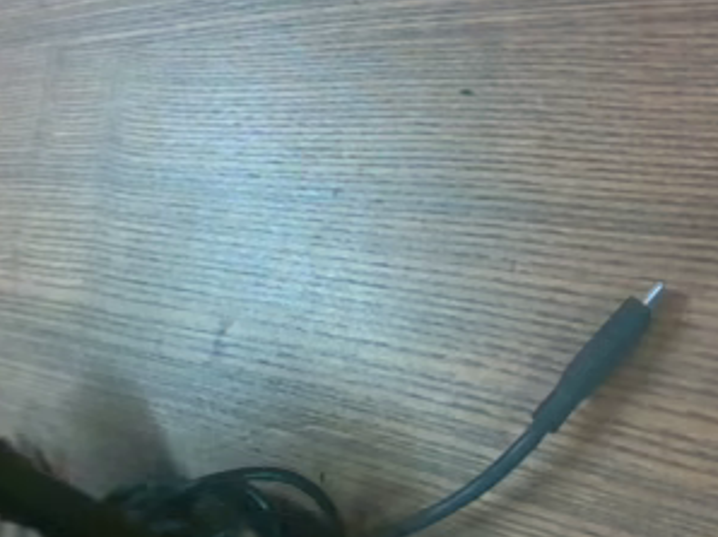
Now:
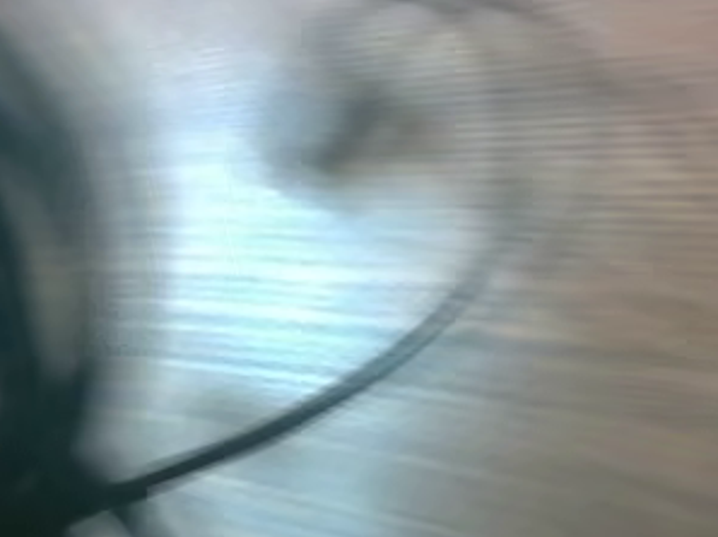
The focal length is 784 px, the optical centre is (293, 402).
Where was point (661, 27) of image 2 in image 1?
[380, 150]
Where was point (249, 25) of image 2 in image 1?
[113, 100]
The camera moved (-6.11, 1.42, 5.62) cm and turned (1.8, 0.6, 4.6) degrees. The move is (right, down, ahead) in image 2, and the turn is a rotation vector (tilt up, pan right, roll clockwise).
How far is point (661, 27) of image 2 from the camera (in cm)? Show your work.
Match in image 1: (380, 150)
Lens distortion: small
Without the rotation = (380, 150) rotated by (-1.8, -0.6, -4.6) degrees = (352, 171)
Shift in x = 352 − 661 = -309 px
Pixels from centre = 352 − 293 = 59 px
Depth = (focal length × move right − pixels from centre × move ahead) ÷ shift = (784 × (-6.11) − 59 × 5.62) ÷ (-309) = (-4790.24 − 331.58) ÷ (-309) = -5121.82 ÷ (-309) = 16.6 cm
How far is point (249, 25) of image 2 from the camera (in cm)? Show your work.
Match in image 1: (113, 100)
Lens distortion: small
Without the rotation = (113, 100) rotated by (-1.8, -0.6, -4.6) degrees = (84, 143)
Shift in x = 84 − 249 = -165 px
Pixels from centre = 84 − 293 = -209 px
Depth = (focal length × move right − pixels from centre × move ahead) ÷ shift = (784 × (-6.11) − (-209) × 5.62) ÷ (-165) = (-4790.24 − (-1174.58)) ÷ (-165) = -3615.66 ÷ (-165) = 21.9 cm
